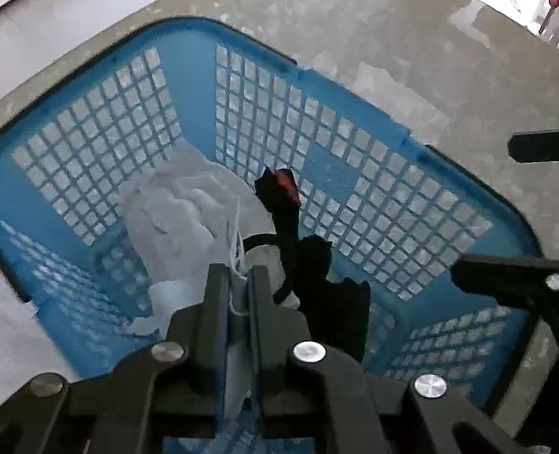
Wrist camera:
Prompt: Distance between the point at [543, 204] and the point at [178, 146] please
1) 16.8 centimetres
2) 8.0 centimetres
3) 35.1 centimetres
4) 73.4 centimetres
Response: 3) 35.1 centimetres

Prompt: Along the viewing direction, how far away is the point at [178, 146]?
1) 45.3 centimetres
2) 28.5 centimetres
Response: 2) 28.5 centimetres

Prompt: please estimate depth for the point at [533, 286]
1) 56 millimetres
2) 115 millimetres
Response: 2) 115 millimetres

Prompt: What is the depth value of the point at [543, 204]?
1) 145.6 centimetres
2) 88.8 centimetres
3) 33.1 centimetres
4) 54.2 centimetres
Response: 3) 33.1 centimetres

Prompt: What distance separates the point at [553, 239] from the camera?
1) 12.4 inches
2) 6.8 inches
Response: 1) 12.4 inches

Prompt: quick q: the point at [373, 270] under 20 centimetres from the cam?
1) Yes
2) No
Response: 2) No

